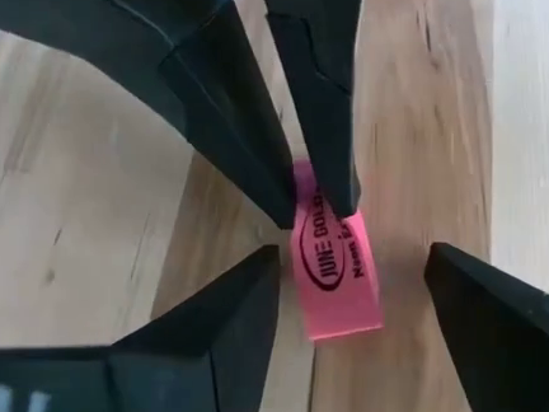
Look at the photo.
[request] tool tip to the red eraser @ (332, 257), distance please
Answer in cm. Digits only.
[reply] 0.8
